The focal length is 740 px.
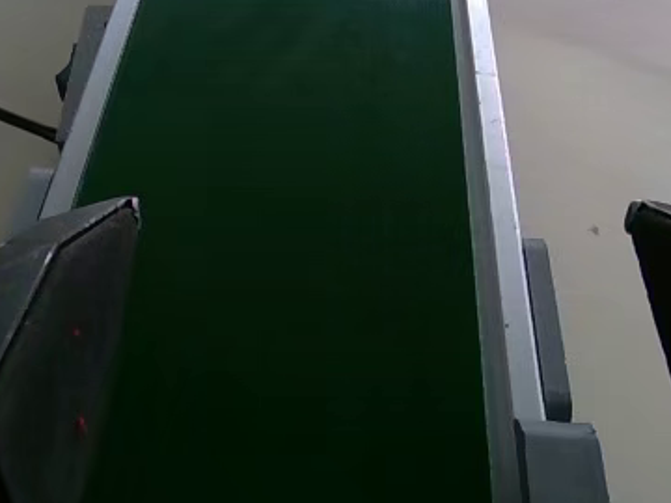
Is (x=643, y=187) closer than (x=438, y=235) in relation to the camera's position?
No

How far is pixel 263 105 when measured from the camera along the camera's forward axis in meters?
0.150

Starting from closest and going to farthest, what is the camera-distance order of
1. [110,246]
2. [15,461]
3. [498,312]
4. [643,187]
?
[15,461]
[110,246]
[498,312]
[643,187]

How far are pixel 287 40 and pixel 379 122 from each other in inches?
1.19

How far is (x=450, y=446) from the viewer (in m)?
0.115

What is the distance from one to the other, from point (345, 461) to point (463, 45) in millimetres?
96

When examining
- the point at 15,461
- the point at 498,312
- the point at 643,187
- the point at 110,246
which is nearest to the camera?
the point at 15,461

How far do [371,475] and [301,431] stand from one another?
13mm

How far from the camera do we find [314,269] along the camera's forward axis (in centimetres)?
13.0

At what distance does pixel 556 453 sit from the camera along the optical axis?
0.114 meters

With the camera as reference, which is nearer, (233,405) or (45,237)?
(45,237)

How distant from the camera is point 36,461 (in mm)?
67

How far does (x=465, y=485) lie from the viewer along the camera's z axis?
112 millimetres

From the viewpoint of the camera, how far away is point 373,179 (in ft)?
0.463

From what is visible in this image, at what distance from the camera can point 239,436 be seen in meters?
0.113

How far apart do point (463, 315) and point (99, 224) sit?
0.065m

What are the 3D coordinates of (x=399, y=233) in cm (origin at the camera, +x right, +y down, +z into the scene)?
(1.2, -0.3, 13.5)

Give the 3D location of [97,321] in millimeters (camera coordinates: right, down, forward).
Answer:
(-28, 8, 85)

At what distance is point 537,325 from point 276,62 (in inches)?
3.01

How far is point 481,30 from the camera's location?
167mm

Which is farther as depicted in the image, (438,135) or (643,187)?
(643,187)

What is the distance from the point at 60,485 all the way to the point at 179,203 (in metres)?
0.071

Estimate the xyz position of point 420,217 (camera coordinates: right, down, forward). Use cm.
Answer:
(1.6, -0.7, 13.7)
